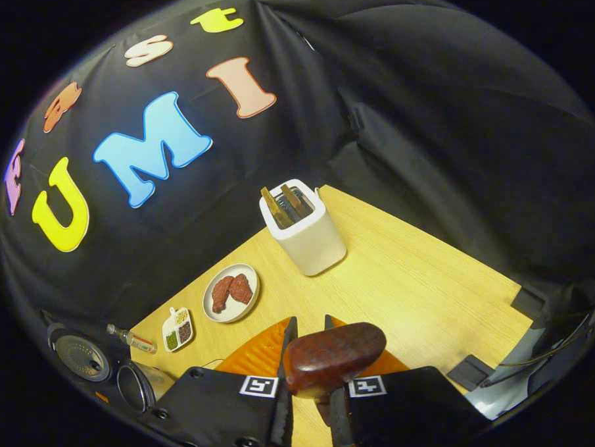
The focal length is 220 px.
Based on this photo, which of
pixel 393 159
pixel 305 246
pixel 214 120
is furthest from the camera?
pixel 393 159

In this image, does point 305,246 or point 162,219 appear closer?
point 305,246

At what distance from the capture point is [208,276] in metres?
0.677

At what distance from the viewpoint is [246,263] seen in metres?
0.633

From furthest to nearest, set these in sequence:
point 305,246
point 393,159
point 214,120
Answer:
point 393,159 → point 214,120 → point 305,246

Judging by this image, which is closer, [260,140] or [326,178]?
[260,140]

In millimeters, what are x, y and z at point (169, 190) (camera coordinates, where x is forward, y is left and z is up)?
(598, 422, 127)

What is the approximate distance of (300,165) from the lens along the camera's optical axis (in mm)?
832

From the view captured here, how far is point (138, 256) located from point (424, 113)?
1.137 metres

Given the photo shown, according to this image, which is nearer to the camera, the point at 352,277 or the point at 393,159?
the point at 352,277

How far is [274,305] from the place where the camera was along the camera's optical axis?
46.4cm

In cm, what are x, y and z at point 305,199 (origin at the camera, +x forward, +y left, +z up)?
(44.8, -1.7, 5.7)

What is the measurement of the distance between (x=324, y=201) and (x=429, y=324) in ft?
1.695

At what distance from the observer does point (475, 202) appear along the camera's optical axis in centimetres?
56.5

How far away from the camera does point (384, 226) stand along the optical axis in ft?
1.596

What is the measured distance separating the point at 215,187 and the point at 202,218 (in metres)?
0.129

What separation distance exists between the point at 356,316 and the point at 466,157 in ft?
2.136

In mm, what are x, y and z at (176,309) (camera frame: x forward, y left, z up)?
(610, 444, -342)

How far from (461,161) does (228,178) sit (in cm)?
80.9

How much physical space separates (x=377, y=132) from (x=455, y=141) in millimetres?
321

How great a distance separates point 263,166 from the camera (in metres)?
0.750

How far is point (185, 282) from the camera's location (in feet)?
2.402

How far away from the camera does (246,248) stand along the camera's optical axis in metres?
0.694
